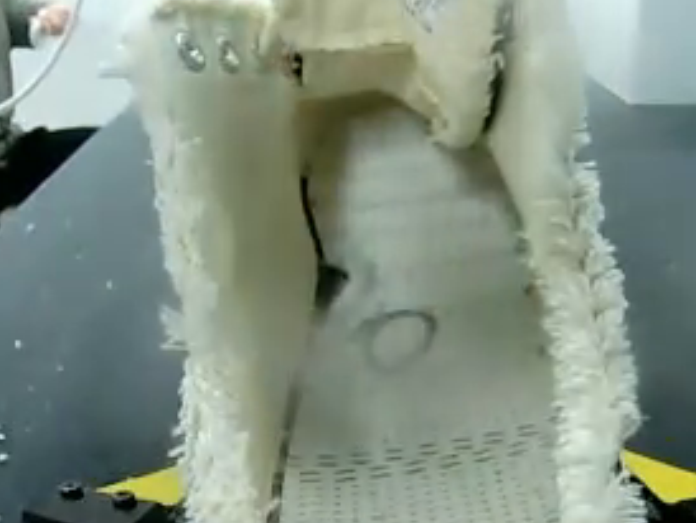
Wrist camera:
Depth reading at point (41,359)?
Around 16.5 centimeters.
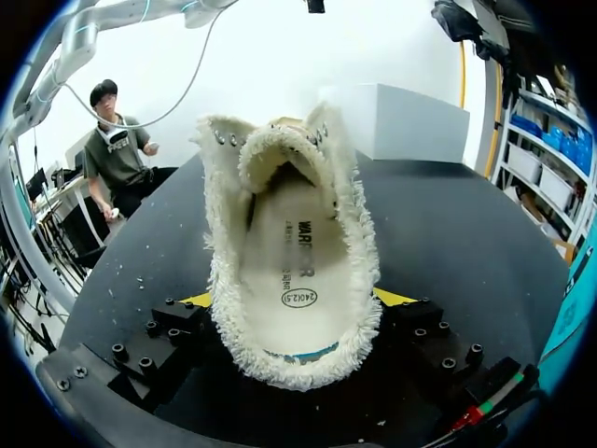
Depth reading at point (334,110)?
Around 9.8 centimeters.
